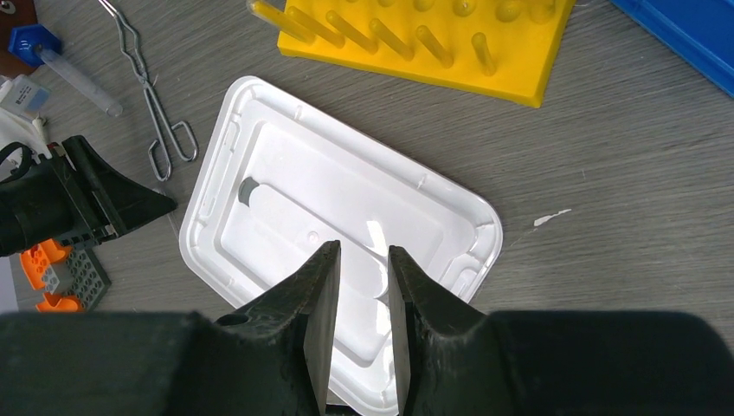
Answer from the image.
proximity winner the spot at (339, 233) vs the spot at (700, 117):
The spot at (700, 117).
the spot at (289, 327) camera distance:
6.8 centimeters.
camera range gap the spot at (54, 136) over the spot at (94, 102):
7.8 centimeters.
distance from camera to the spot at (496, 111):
28.1 centimeters.
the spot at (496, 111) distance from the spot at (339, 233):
16.7 centimeters.
